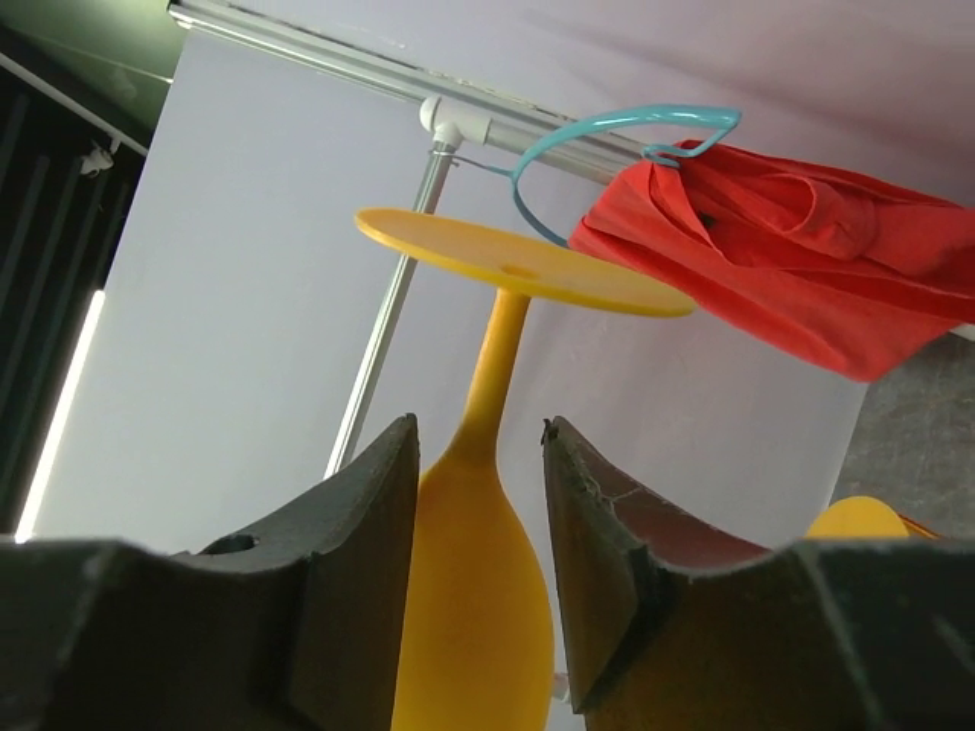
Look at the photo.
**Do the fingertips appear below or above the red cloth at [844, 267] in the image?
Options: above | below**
below

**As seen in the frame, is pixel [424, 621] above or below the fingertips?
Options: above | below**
below

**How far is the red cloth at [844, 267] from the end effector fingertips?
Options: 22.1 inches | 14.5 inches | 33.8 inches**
14.5 inches

